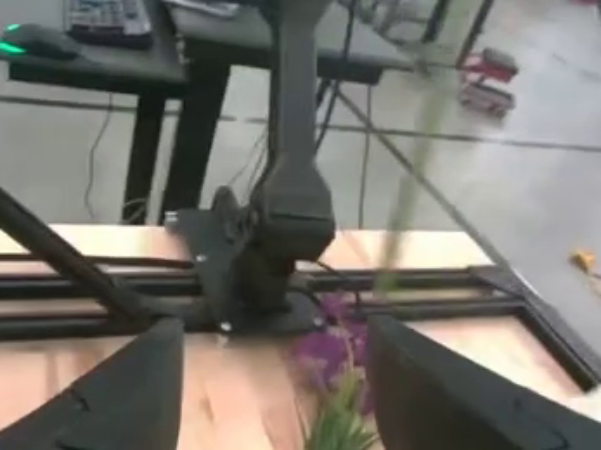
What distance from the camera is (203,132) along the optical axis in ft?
3.496

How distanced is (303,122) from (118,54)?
0.521m

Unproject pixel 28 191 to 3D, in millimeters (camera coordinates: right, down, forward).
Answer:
(-1031, -130, 2020)

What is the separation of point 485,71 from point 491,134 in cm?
75.3

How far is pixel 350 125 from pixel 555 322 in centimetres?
274.0

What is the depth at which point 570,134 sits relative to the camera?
429.7 centimetres

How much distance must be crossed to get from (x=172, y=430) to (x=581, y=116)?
5173 mm

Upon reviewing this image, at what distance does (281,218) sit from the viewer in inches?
20.63

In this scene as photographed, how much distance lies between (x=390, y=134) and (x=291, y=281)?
9.498 ft

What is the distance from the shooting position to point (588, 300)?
256.0cm

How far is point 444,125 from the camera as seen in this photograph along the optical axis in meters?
3.801

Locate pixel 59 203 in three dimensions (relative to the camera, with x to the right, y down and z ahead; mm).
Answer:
(-902, -83, 2012)

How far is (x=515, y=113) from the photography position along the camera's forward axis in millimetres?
4367

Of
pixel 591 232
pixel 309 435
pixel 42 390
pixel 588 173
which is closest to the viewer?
pixel 42 390

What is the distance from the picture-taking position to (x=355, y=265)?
0.742m

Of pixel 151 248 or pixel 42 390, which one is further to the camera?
pixel 151 248

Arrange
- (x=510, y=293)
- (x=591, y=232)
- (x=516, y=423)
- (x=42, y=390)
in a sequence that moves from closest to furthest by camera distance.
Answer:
(x=516, y=423), (x=42, y=390), (x=510, y=293), (x=591, y=232)

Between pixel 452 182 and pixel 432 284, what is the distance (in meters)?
2.489

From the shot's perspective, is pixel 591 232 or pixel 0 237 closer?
pixel 0 237

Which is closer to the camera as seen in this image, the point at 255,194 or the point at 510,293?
the point at 255,194

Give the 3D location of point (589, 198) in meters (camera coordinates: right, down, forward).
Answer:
(1.631, -0.150, 3.464)

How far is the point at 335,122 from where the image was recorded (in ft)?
11.091

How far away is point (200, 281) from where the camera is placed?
602 mm
